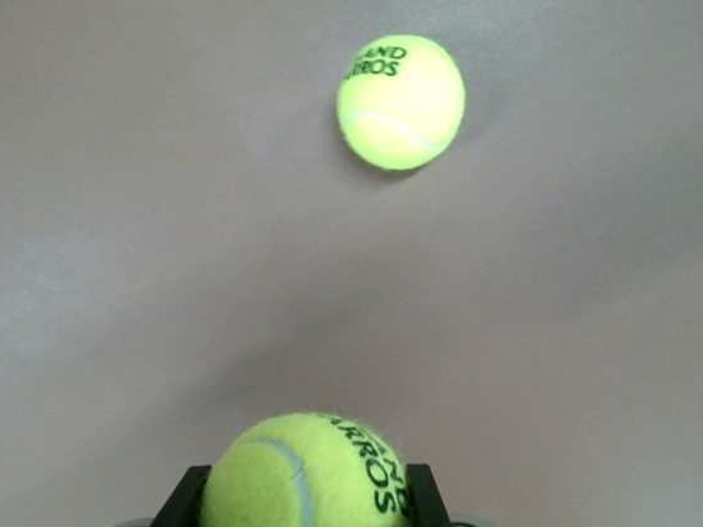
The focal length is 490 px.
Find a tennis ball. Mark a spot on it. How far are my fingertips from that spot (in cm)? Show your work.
Where the fingertips would meet: at (308, 484), depth ≈ 16.4 cm
Tennis ball: at (305, 522), depth ≈ 12.3 cm
Forward = object depth - fingertip depth = 12.3 - 16.4 = -4.1 cm
Right of the fingertips ≈ 0.2 cm
Down from the fingertips ≈ -0.5 cm
Straight-line distance = √(forward² + right² + down²) = √((-4.1)² + 0.2² + (-0.5)²) = 4.1 cm
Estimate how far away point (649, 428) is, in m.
0.344
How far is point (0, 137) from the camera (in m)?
0.305
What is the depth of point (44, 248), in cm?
32.4
